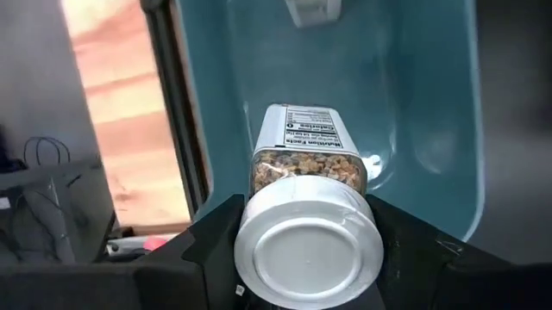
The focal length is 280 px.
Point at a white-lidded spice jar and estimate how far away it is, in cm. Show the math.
Pixel: (309, 245)
Edge pixels: (246, 206), (368, 206)
Size in pixels = 368 − 246 = 122 px
True size ≈ 3.7 cm
Depth = focal length × true size ÷ size in pixels = 280 × 3.7 ÷ 122 = 8.5 cm
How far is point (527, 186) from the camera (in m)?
0.26
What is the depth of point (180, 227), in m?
0.33
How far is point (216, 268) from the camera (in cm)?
7.1
